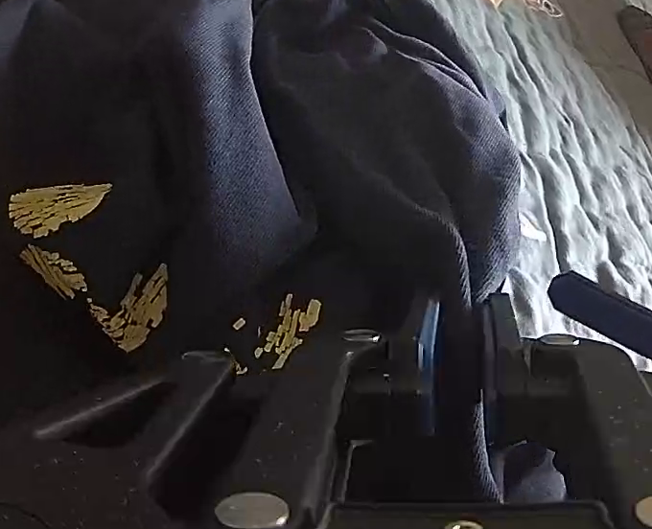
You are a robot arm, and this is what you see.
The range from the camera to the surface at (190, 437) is 83 millimetres.
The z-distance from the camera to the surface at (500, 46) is 591 millimetres.
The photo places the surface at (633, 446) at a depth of 72 millimetres.
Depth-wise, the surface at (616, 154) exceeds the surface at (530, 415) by 487 millimetres.
